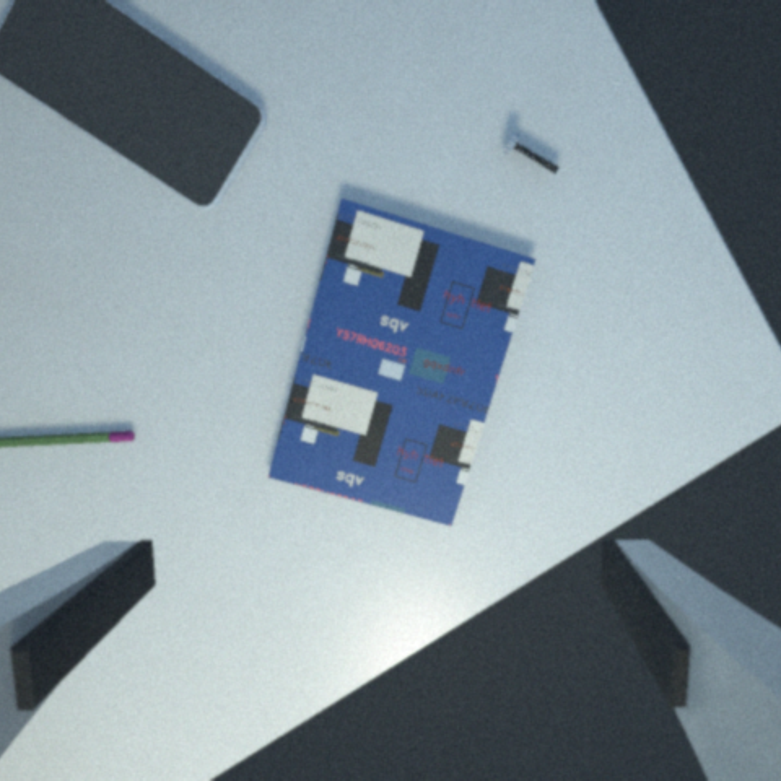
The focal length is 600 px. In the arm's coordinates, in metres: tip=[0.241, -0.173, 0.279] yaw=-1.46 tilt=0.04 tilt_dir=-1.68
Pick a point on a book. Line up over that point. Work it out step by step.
Book: at (399, 363)
Spot straight below the gripper: (405, 362)
Error right in the picture: about -0.004 m
Error up in the picture: about -0.002 m
Picture right, in the arm's axes = (cos(yaw), sin(yaw)) = (cos(-1.46), sin(-1.46)) = (0.111, -0.994)
Picture up, in the arm's axes = (-sin(yaw), cos(yaw)) = (0.994, 0.111)
Move = error right * picture right + error up * picture up = -0.004 * (0.111, -0.994) + (-0.002) * (0.994, 0.111) = (-0.002, 0.004) m
Target = tip + move = (0.241, -0.173) + (-0.002, 0.004) = (0.239, -0.169) m
Length of the move = sqrt((-0.002)^2 + 0.004^2) = 0.004 m
Lined up to begin with (within 0.02 m)? 0.004 < 0.02, so yes
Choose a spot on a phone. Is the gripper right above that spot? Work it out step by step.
Phone: at (129, 93)
Spot straight below the gripper: (405, 362)
Error right in the picture: about -0.168 m
Error up in the picture: about 0.165 m
Picture right, in the arm's axes = (cos(yaw), sin(yaw)) = (cos(-1.46), sin(-1.46)) = (0.111, -0.994)
Picture up, in the arm's axes = (-sin(yaw), cos(yaw)) = (0.994, 0.111)
Move = error right * picture right + error up * picture up = -0.168 * (0.111, -0.994) + 0.165 * (0.994, 0.111) = (0.145, 0.185) m
Target = tip + move = (0.241, -0.173) + (0.145, 0.185) = (0.386, 0.012) m
Length of the move = sqrt(0.145^2 + 0.185^2) = 0.235 m
Lined up (within 0.02 m)? 0.235 >= 0.02, so no
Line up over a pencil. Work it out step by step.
Pencil: at (30, 441)
Spot straight below the gripper: (405, 362)
Error right in the picture: about -0.249 m
Error up in the picture: about -0.054 m
Picture right, in the arm's axes = (cos(yaw), sin(yaw)) = (cos(-1.46), sin(-1.46)) = (0.111, -0.994)
Picture up, in the arm's axes = (-sin(yaw), cos(yaw)) = (0.994, 0.111)
Move = error right * picture right + error up * picture up = -0.249 * (0.111, -0.994) + (-0.054) * (0.994, 0.111) = (-0.081, 0.242) m
Target = tip + move = (0.241, -0.173) + (-0.081, 0.242) = (0.160, 0.069) m
Length of the move = sqrt((-0.081)^2 + 0.242^2) = 0.255 m
Lined up to begin with (within 0.02 m)? 0.255 >= 0.02, so no
